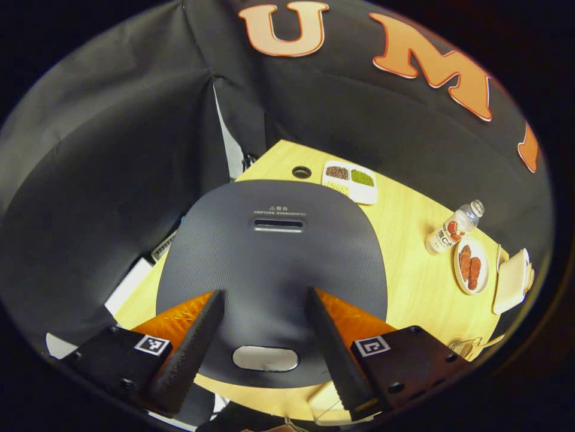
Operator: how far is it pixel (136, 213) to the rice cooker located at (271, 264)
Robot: Approximately 29.6 inches.
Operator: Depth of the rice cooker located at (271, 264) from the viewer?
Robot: Roughly 6.1 inches.
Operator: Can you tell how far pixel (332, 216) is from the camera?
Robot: Roughly 7.4 inches from the viewpoint.
